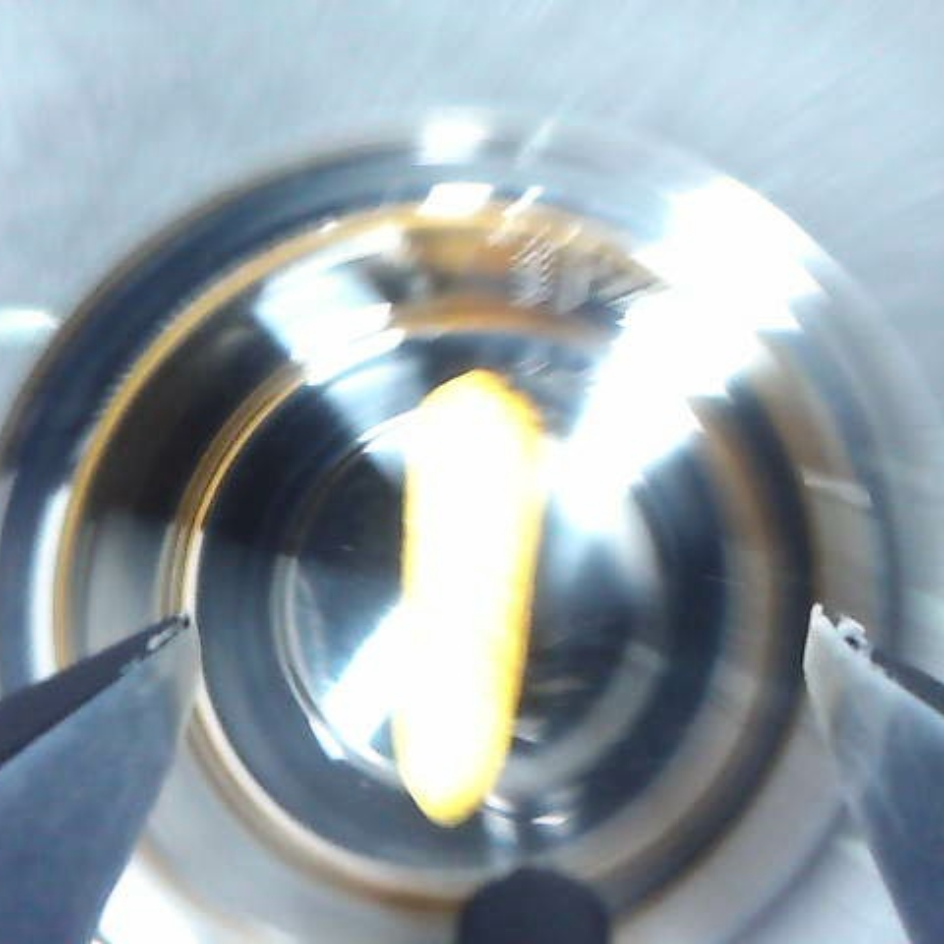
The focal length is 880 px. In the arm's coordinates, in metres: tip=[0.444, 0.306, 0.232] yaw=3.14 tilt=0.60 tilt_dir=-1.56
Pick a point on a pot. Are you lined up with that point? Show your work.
Pot: at (634, 522)
Going straight down, the gripper lands at: (519, 658)
Error right in the image ≈ 0.039 m
Error up in the image ≈ 0.048 m
Image right, in the arm's axes = (cos(yaw), sin(yaw)) = (cos(3.14), sin(3.14)) = (-1.000, 0.002)
Image up, in the arm's axes = (-sin(yaw), cos(yaw)) = (-0.002, -1.000)
Move = error right × image right + error up × image up = 0.039 × (-1.000, 0.002) + 0.048 × (-0.002, -1.000) = (-0.039, -0.048) m
Goal = tip + move = (0.444, 0.306) + (-0.039, -0.048) = (0.405, 0.258) m
Distance to move = √((-0.039)² + (-0.048)²) = 0.062 m
Lined up (within 0.02 m)? 0.062 ≥ 0.02, so no
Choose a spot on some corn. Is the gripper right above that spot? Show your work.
Corn: at (467, 590)
Going straight down, the gripper lands at: (519, 658)
Error right in the image ≈ -0.016 m
Error up in the image ≈ 0.018 m
Image right, in the arm's axes = (cos(yaw), sin(yaw)) = (cos(3.14), sin(3.14)) = (-1.000, 0.002)
Image up, in the arm's axes = (-sin(yaw), cos(yaw)) = (-0.002, -1.000)
Move = error right × image right + error up × image up = -0.016 × (-1.000, 0.002) + 0.018 × (-0.002, -1.000) = (0.016, -0.018) m
Goal = tip + move = (0.444, 0.306) + (0.016, -0.018) = (0.460, 0.288) m
Distance to move = √(0.016² + (-0.018)²) = 0.024 m
Lined up (within 0.02 m)? 0.024 ≥ 0.02, so no
